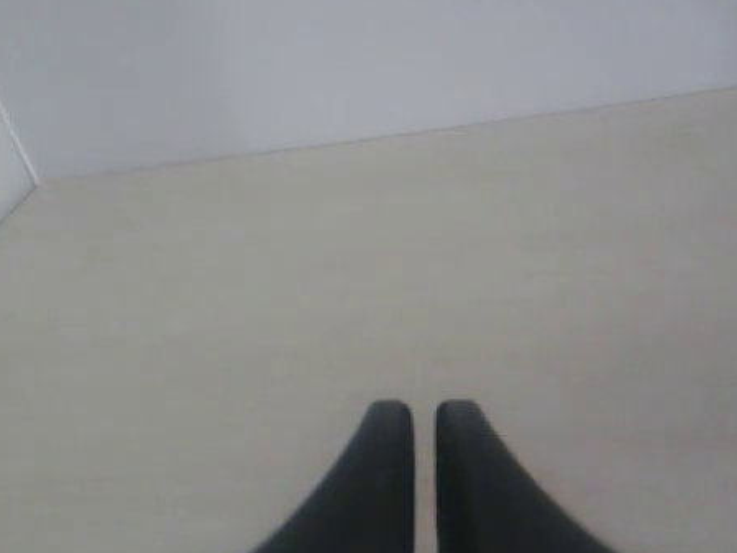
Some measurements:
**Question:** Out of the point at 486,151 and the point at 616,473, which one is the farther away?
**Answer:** point at 486,151

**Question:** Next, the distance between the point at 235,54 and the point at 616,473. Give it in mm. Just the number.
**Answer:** 435

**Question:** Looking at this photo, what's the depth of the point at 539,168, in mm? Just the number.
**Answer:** 564

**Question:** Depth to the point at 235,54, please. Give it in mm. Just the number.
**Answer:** 622

